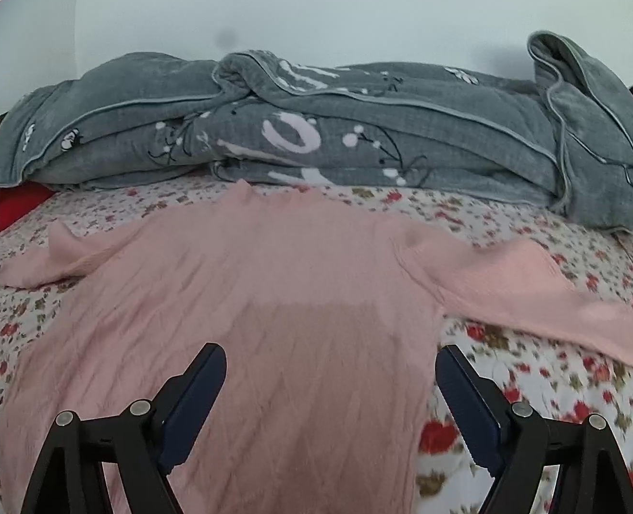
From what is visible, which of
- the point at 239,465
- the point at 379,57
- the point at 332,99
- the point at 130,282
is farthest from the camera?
the point at 379,57

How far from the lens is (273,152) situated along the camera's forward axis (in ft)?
1.474

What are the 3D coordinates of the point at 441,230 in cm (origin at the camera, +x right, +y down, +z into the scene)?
(14.5, -3.1, 32.3)

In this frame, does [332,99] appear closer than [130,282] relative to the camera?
No

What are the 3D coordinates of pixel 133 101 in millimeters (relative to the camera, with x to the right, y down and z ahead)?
(-360, -306, 439)

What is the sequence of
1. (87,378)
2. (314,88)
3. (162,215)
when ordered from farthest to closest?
(314,88) > (162,215) > (87,378)

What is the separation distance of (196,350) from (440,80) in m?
0.659

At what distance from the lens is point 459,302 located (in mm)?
218

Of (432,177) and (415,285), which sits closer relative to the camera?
(415,285)

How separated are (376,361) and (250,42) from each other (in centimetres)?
82.9

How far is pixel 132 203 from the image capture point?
1.558 ft

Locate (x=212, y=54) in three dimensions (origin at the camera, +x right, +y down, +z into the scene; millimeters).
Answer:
(-304, -582, 665)

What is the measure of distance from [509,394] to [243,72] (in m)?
0.573

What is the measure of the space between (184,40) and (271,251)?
813mm

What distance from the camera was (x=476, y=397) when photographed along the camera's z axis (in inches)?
2.78

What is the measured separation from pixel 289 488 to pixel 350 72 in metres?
0.648

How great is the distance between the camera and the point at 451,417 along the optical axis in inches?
5.43

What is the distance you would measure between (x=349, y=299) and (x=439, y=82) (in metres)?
0.462

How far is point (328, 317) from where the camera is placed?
0.216 meters

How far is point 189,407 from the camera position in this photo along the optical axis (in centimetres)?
7.5

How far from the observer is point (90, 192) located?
0.563 metres

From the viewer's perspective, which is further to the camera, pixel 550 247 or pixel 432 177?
pixel 432 177

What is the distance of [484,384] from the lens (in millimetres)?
75
